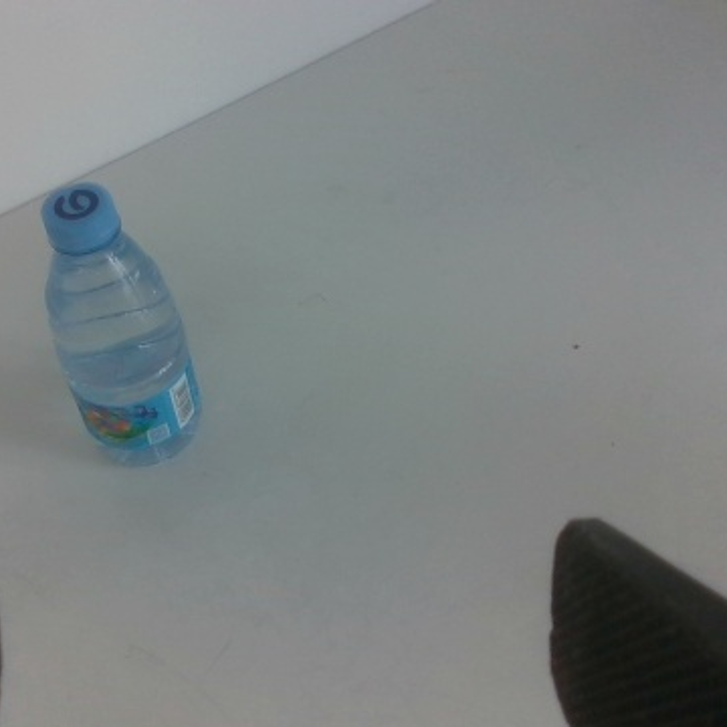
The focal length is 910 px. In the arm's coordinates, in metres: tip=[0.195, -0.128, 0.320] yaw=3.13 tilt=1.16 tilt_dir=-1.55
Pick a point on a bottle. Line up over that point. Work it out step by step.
Bottle: at (114, 314)
Spot straight below the gripper: below the picture
Error right in the picture ≈ -0.085 m
Error up in the picture ≈ 0.251 m
Picture right, in the arm's axes = (cos(yaw), sin(yaw)) = (cos(3.13), sin(3.13)) = (-1.000, 0.012)
Picture up, in the arm's axes = (-sin(yaw), cos(yaw)) = (-0.012, -1.000)
Move = error right × picture right + error up × picture up = -0.085 × (-1.000, 0.012) + 0.251 × (-0.012, -1.000) = (0.082, -0.252) m
Goal = tip + move = (0.195, -0.128) + (0.082, -0.252) = (0.277, -0.380) m
Length of the move = √(0.082² + (-0.252)²) = 0.265 m
Lined up already (within 0.02 m)? 0.265 ≥ 0.02, so no
